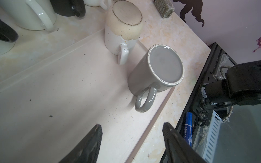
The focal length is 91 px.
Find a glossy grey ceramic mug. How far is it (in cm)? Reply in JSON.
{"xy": [162, 67], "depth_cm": 15.3}
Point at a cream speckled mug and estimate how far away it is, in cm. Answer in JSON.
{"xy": [124, 24], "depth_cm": 18.2}
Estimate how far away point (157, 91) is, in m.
0.168
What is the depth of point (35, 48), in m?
0.204
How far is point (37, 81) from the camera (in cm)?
18.4
